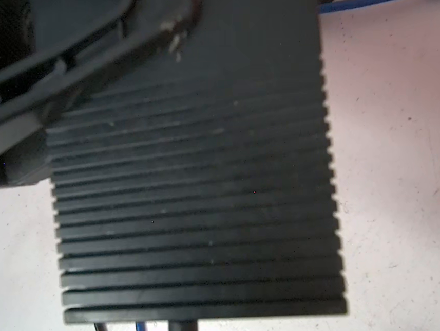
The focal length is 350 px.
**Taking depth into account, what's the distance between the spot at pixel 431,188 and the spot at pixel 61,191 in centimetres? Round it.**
About 23 centimeters

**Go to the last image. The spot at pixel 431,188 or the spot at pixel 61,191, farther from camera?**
The spot at pixel 431,188

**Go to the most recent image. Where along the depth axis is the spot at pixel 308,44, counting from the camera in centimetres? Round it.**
About 7 centimeters

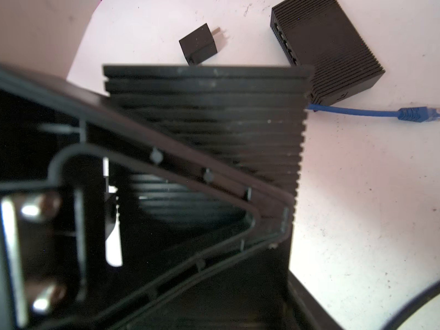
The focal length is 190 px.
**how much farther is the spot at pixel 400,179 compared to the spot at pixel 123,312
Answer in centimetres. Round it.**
About 16 centimeters

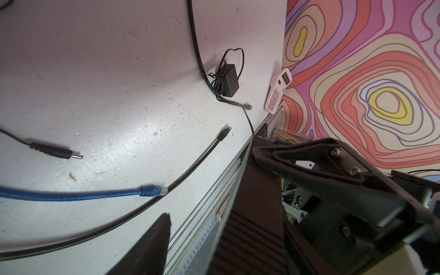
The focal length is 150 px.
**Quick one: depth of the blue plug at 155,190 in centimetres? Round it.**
About 23 centimeters

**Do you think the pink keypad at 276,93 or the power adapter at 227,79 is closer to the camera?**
The power adapter

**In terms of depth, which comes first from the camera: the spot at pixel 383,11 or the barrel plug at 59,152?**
The barrel plug at 59,152

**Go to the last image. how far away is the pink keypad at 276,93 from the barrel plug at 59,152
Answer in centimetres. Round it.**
About 57 centimeters

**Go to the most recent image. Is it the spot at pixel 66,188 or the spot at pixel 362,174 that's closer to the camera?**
The spot at pixel 362,174

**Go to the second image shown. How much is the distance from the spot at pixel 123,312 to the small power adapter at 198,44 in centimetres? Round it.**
About 30 centimeters

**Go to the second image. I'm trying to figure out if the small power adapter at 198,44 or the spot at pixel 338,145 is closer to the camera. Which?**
The spot at pixel 338,145

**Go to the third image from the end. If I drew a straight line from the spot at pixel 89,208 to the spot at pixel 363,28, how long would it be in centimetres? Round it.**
About 25 centimeters

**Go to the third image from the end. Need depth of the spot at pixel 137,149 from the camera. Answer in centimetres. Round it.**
About 7 centimeters

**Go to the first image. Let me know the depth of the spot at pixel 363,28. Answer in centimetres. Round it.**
About 27 centimeters

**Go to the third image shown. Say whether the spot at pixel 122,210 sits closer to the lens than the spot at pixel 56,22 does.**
No

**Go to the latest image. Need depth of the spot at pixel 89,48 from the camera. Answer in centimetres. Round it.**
About 14 centimeters

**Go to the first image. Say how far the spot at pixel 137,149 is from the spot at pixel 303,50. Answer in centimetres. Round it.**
About 4 centimeters

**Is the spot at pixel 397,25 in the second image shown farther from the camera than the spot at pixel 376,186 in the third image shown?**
Yes

